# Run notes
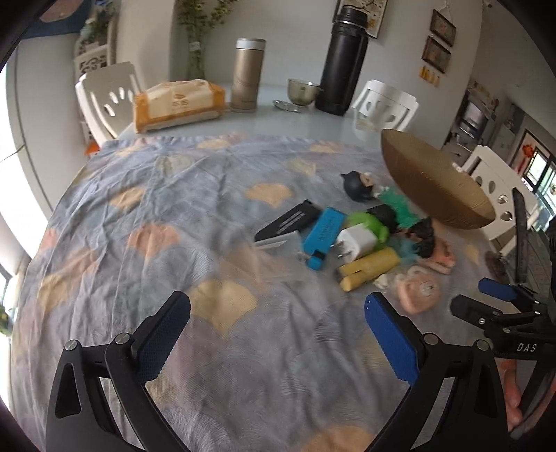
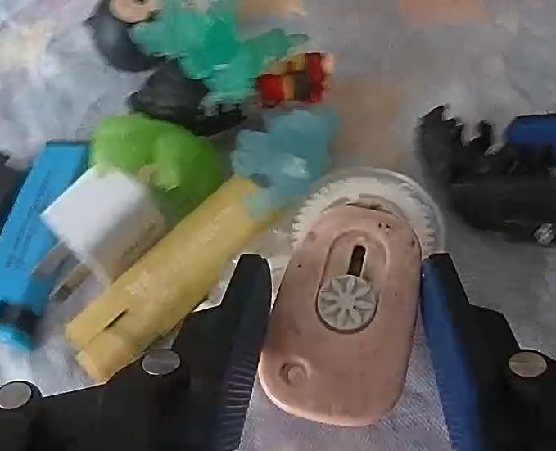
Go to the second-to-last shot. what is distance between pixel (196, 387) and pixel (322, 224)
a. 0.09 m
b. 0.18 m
b.
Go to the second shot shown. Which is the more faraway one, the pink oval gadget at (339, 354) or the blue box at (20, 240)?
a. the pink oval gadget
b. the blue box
b.
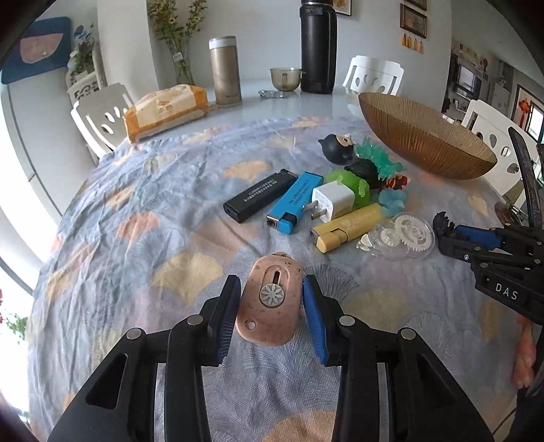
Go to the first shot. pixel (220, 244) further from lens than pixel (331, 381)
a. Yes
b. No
a.
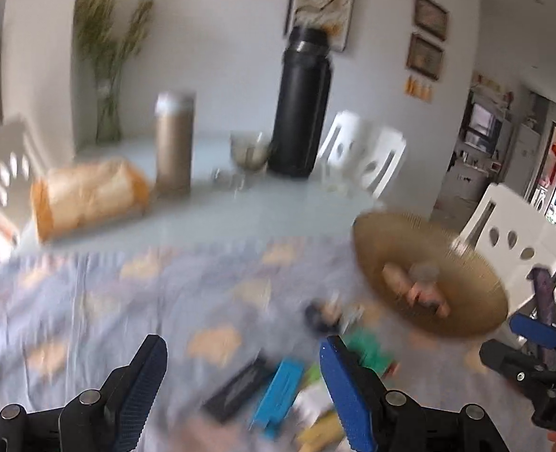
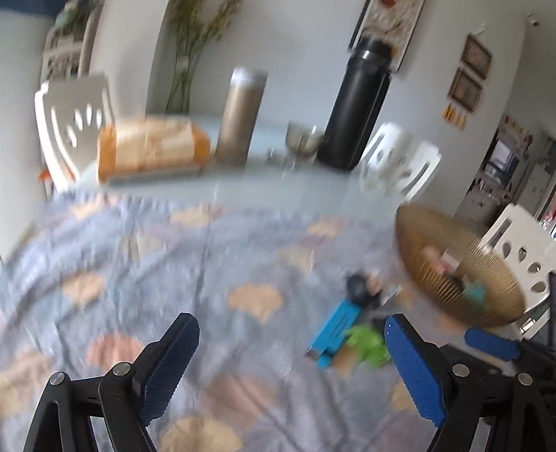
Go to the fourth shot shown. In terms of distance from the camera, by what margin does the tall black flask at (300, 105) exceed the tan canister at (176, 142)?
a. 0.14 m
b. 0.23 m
a.
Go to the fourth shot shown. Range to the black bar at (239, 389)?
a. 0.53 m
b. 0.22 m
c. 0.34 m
b.
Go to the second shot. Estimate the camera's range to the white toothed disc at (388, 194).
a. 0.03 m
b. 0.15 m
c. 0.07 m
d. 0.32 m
b.
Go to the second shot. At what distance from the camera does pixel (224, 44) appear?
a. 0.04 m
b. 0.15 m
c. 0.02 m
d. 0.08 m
b.
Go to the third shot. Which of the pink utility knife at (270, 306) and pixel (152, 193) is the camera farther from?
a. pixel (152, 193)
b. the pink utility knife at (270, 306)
a.
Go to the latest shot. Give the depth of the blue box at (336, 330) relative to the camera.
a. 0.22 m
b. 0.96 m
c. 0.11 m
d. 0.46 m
a.
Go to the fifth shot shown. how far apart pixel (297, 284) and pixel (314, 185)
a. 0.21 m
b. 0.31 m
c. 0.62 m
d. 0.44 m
b.
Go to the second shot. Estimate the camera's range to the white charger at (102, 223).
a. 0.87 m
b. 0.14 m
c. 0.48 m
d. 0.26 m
b.
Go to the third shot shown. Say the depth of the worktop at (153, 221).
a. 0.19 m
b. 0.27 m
a.
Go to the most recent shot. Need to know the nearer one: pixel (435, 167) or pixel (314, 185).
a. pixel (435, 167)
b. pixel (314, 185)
b.
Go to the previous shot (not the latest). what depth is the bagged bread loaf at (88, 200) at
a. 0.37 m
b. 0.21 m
a.
